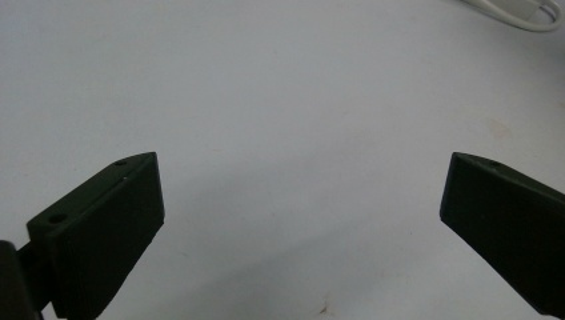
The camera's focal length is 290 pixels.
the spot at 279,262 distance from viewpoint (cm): 15
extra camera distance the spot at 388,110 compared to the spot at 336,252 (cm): 6
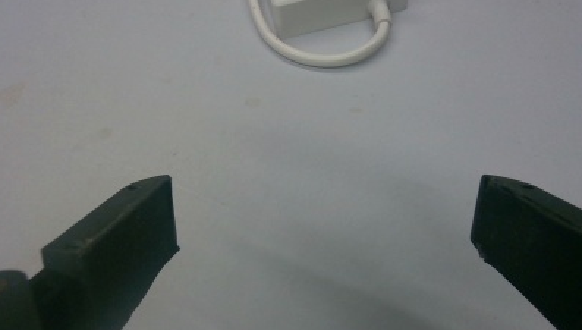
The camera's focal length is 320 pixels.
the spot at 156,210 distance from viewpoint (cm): 8
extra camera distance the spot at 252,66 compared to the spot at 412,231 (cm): 6
